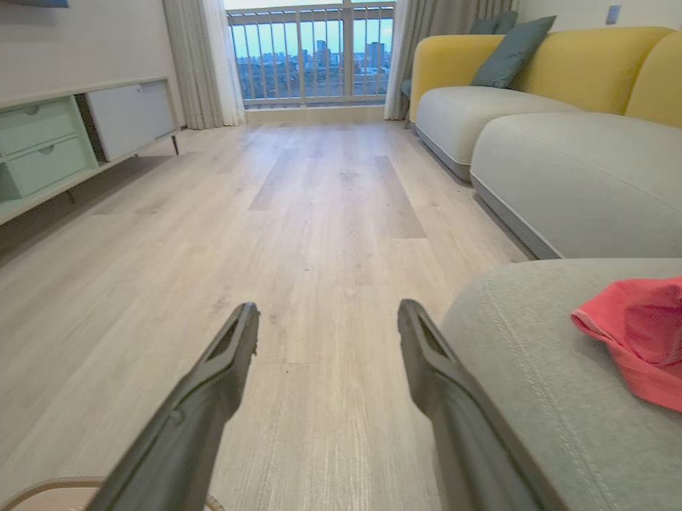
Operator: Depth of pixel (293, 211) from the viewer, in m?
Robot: About 1.597 m.
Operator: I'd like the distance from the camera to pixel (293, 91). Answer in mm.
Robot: About 3851 mm.
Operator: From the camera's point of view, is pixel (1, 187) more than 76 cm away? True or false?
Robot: True.
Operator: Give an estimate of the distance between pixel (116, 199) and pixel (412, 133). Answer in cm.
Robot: About 225.3 cm.
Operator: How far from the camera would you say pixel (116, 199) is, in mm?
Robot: About 1809 mm.
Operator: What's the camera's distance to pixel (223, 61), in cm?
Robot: About 333.7 cm.
